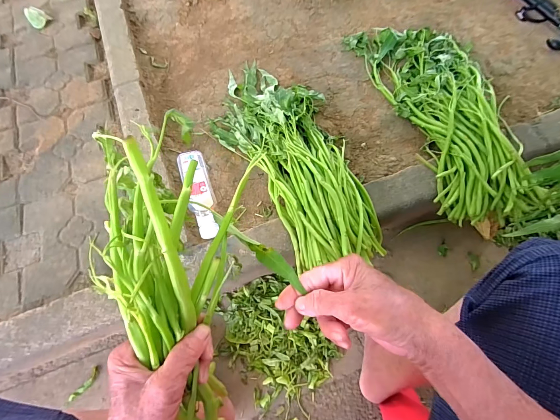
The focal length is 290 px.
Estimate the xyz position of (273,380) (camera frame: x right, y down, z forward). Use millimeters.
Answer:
(-15, 357, 612)

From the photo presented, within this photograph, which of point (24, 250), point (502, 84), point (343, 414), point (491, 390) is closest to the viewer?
point (491, 390)

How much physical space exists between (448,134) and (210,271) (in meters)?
0.614

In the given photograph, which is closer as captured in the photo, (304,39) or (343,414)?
(343,414)

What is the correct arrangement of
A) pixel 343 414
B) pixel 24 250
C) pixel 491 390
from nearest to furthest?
pixel 491 390
pixel 343 414
pixel 24 250

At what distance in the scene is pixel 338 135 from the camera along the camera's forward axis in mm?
726

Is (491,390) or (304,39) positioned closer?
(491,390)

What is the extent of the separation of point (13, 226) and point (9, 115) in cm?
34.7

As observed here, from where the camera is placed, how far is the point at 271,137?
2.275 ft

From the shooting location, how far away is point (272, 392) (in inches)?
23.85

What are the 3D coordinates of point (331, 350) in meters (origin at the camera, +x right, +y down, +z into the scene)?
(0.110, 0.300, 0.625)

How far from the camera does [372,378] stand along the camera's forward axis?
0.540 m

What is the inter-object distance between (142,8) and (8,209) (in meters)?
0.742

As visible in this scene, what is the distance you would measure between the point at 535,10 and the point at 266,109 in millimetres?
887

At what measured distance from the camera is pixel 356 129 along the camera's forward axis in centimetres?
74.2

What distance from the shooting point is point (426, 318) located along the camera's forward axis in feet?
0.732

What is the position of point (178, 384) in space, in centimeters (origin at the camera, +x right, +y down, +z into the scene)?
(-7.7, 13.2, 22.2)

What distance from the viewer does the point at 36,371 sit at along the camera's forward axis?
638 millimetres

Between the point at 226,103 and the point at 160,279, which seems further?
the point at 226,103

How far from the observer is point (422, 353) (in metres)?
0.226

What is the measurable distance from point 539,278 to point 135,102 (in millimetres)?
860

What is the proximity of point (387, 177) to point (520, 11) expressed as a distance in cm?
75.8

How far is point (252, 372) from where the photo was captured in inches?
24.45
